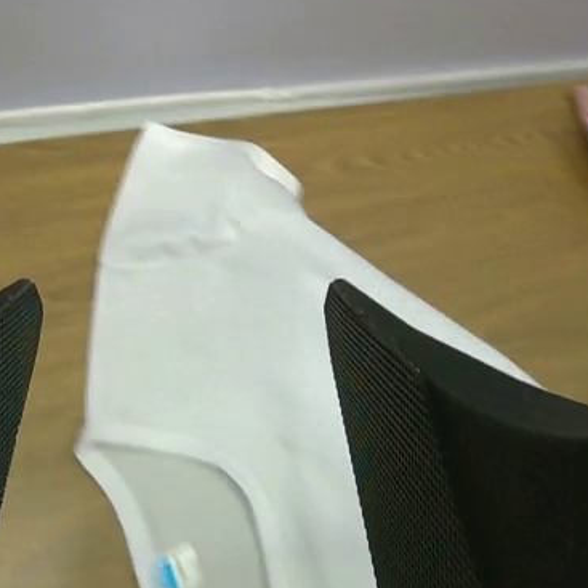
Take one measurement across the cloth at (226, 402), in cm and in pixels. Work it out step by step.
Physical span ~ 26.2 cm
Edges: (125, 538), (343, 247)
Span in the image = sqrt((343 - 125)**2 + (538 - 247)**2) = 364 px
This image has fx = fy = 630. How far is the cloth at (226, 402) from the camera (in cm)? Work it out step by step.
Distance = focal length * physical span / span in the image = 630 * 26.2 / 364 = 45.3 cm
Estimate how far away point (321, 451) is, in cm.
41.8
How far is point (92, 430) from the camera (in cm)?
40.8
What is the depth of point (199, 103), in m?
0.56
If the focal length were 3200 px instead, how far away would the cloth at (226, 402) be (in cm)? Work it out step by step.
Distance = focal length * physical span / span in the image = 3200 * 26.2 / 364 = 230.3 cm
